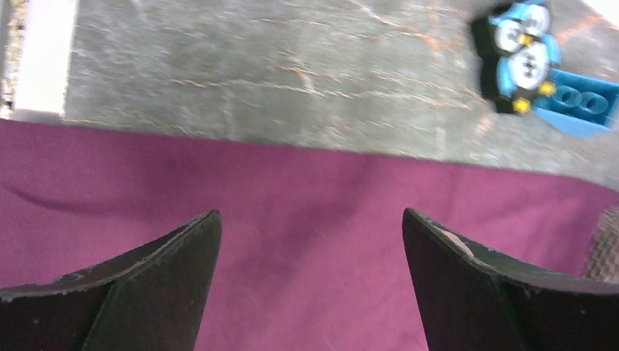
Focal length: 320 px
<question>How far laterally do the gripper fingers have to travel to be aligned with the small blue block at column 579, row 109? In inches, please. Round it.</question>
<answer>8 in to the right</answer>
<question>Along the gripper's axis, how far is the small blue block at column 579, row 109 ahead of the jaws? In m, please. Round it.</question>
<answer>0.10 m</answer>
